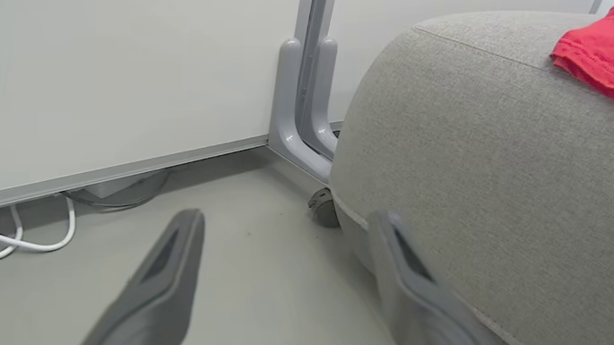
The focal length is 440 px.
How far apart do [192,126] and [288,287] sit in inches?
10.71

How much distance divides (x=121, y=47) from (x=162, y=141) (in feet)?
0.47

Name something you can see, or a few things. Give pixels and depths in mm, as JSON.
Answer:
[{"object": "grey post", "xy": [311, 79], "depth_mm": 748}]

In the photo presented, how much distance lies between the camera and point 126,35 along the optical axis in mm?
517

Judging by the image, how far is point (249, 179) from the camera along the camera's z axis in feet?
2.48

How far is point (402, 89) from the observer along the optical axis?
434mm

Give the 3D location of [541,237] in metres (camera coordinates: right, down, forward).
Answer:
(0.182, 0.050, 0.338)

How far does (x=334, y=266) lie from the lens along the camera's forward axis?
0.60 metres

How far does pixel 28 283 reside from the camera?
1.623 ft

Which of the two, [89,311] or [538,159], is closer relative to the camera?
[538,159]

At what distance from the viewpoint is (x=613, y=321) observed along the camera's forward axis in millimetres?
306

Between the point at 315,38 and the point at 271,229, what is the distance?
31.7 cm

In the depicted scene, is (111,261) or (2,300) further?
(111,261)

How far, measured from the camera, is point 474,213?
0.38 metres

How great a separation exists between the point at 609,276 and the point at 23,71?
0.57m

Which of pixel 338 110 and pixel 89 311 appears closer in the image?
pixel 89 311

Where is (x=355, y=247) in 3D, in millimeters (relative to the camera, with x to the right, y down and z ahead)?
(60, 94, 546)

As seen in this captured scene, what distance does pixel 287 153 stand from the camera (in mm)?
735
